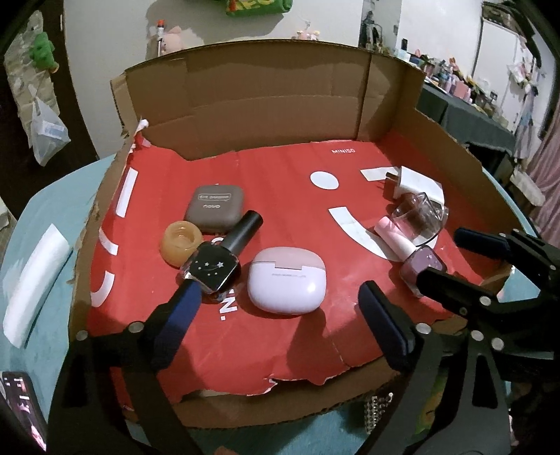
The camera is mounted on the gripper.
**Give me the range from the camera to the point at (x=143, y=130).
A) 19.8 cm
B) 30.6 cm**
A

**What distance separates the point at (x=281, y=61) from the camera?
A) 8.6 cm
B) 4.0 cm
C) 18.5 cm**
C

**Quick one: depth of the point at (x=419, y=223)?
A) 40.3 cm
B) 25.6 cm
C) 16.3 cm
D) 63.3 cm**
C

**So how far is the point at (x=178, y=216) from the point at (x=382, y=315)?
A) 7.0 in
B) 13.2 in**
A

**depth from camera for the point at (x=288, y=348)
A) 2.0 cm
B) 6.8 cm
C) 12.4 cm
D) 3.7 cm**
C

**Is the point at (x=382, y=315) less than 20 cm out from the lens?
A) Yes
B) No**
A

